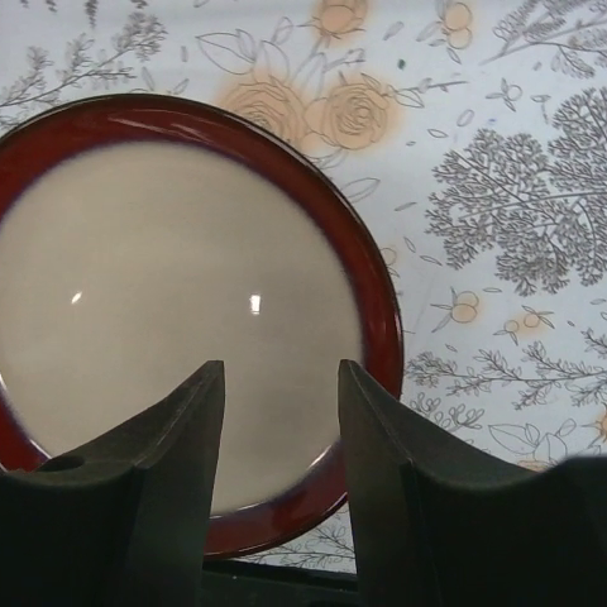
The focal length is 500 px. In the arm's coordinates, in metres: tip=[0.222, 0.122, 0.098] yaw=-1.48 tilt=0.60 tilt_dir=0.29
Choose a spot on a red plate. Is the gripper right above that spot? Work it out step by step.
Red plate: pixel (77, 127)
Spot straight below the gripper: (302, 316)
Gap right in the picture ~ -0.082 m
Gap up in the picture ~ 0.075 m
Picture right, in the arm's axes = (cos(yaw), sin(yaw)) = (cos(-1.48), sin(-1.48)) = (0.091, -0.996)
Picture up, in the arm's axes = (-sin(yaw), cos(yaw)) = (0.996, 0.091)
Move = gap right * picture right + gap up * picture up = -0.082 * (0.091, -0.996) + 0.075 * (0.996, 0.091) = (0.067, 0.088) m
New position = tip + move = (0.222, 0.122) + (0.067, 0.088) = (0.289, 0.210) m
Distance to move = sqrt(0.067**2 + 0.088**2) = 0.111 m
Lined up (within 0.02 m)? 0.111 >= 0.02, so no
